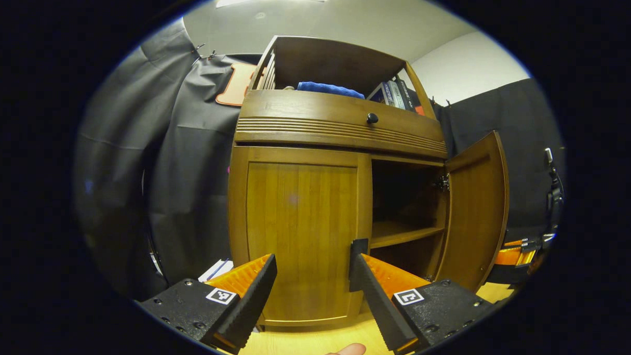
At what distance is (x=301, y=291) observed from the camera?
25.6 cm

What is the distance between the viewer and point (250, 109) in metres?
0.28

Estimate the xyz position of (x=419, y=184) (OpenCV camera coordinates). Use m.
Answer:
(0.344, 0.023, 0.470)

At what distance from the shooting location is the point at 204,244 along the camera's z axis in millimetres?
501

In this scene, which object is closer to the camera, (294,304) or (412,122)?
(294,304)

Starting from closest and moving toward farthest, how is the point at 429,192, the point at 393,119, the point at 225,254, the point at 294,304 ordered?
the point at 294,304, the point at 393,119, the point at 429,192, the point at 225,254

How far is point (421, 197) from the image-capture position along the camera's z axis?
0.46 m

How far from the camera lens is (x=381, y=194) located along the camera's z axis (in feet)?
2.24

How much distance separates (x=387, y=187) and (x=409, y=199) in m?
0.16

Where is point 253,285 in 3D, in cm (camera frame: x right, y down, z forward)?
(-4.4, 8.5, 8.7)

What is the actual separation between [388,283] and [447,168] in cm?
42.1

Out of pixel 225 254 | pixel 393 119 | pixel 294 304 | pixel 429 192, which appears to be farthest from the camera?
pixel 225 254

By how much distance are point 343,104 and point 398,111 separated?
15.0cm

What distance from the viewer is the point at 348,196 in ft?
0.98

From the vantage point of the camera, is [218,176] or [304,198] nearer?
[304,198]

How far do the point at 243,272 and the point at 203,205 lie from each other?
0.55 metres

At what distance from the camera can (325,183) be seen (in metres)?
0.29

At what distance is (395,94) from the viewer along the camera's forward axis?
0.50 meters

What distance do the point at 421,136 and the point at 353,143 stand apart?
0.673 feet

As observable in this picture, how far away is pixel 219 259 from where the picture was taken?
528mm

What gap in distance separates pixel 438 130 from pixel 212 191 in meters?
0.80

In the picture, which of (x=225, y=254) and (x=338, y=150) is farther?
(x=225, y=254)

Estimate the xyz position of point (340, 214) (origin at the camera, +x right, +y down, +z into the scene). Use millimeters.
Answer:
(45, 76, 291)
